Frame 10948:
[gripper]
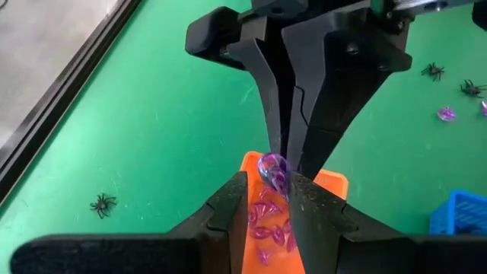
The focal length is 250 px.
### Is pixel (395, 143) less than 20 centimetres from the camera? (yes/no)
No

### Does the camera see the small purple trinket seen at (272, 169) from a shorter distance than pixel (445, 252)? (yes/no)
No

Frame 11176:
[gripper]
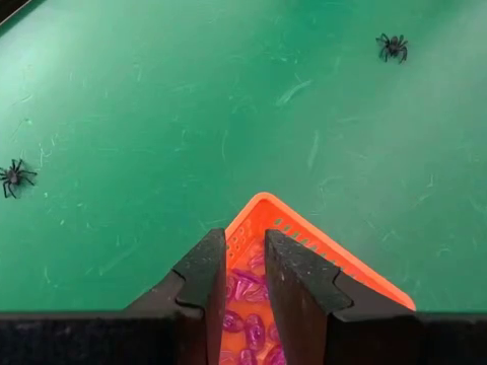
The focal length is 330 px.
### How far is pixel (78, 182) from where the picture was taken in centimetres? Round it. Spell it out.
Twenty-six centimetres

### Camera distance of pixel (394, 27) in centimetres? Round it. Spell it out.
Thirty-three centimetres

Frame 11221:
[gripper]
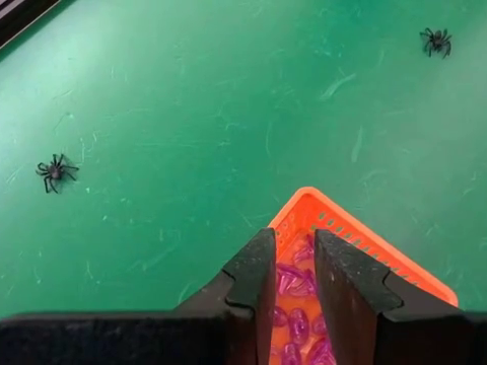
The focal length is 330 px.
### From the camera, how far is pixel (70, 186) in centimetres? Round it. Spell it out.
Twenty-eight centimetres

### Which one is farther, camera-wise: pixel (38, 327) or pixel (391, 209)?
Pixel (391, 209)

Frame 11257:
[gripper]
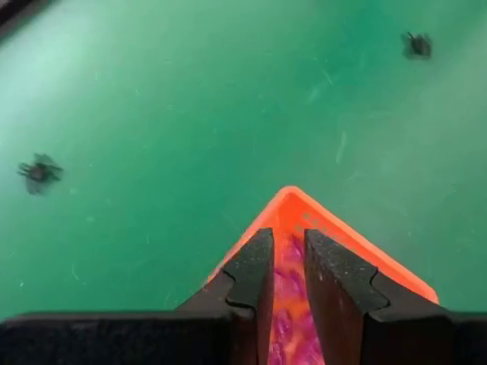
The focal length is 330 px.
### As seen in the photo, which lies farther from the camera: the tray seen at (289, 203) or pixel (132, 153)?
Pixel (132, 153)

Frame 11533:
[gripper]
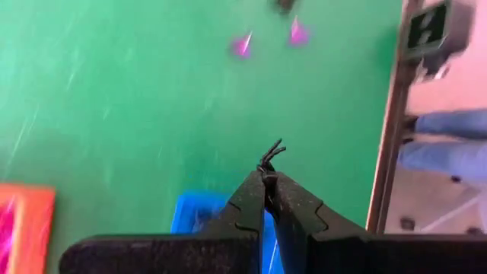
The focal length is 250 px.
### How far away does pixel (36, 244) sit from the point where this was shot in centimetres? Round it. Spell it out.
Nineteen centimetres

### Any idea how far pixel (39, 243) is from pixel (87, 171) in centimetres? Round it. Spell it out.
Six centimetres

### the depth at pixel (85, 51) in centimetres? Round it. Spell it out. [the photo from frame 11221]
Thirty-two centimetres

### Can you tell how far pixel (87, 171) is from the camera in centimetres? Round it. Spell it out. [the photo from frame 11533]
Twenty-two centimetres

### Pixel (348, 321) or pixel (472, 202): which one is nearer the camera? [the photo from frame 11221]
Pixel (348, 321)

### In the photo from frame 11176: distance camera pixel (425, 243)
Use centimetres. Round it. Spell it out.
Twenty-six centimetres

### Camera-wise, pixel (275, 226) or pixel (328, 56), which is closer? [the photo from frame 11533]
Pixel (275, 226)

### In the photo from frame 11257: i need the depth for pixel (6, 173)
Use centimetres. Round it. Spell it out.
Twenty-eight centimetres

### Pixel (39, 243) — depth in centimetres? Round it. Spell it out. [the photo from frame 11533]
Twenty centimetres

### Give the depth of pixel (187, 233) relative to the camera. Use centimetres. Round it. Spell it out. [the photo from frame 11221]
Twenty-six centimetres

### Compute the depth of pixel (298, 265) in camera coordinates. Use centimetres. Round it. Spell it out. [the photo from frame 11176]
Eight centimetres

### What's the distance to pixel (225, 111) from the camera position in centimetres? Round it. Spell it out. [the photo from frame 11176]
Twenty-nine centimetres

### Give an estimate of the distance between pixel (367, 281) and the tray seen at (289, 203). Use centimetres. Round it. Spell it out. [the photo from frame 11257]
Fourteen centimetres

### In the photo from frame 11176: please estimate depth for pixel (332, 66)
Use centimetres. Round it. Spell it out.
Thirty-one centimetres

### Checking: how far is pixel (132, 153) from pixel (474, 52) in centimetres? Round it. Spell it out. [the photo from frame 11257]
Thirty-three centimetres

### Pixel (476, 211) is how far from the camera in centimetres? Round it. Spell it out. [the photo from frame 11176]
Twenty-seven centimetres

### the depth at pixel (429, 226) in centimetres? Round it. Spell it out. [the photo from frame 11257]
Twenty-five centimetres

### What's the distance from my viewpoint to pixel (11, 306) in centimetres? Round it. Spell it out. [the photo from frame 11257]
Twenty-five centimetres

